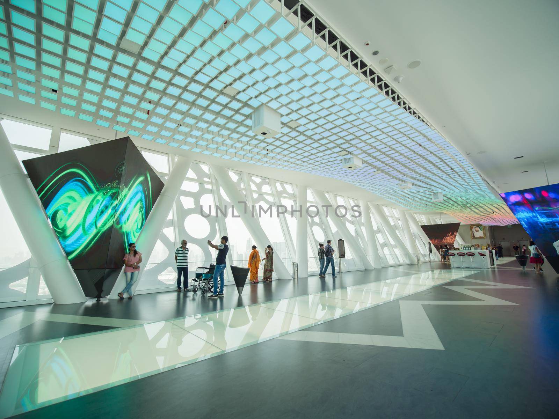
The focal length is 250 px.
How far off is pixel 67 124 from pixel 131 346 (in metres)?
8.45

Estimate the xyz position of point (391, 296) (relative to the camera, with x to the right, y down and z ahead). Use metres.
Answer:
(3.06, 2.39, 6.98)

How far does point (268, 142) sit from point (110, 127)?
16.8ft

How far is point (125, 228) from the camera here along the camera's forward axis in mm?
7789

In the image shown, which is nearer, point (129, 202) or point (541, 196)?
point (129, 202)

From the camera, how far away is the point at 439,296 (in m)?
6.95

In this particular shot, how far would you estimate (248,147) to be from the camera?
997 centimetres

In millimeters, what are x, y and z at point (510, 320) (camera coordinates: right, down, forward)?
(3919, 1887, 4312)

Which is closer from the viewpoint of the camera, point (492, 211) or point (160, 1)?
point (160, 1)

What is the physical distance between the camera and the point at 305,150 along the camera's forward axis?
34.1 ft

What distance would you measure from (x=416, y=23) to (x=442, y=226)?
27.2m

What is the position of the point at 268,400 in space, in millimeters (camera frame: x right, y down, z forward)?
(-87, 1567, 2084)

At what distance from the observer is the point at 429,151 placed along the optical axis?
36.1 ft

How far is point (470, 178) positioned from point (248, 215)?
1308 centimetres

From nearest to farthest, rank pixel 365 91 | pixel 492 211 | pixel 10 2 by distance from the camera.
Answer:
1. pixel 10 2
2. pixel 365 91
3. pixel 492 211

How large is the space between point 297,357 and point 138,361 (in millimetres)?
1857

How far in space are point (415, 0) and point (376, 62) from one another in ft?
5.24

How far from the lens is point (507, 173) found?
45.2 ft

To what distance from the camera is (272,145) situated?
9.84m

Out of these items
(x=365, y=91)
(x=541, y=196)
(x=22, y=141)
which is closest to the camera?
(x=365, y=91)

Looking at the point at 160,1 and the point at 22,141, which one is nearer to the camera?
the point at 160,1

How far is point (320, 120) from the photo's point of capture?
8.23 meters

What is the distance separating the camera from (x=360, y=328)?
4.07 metres
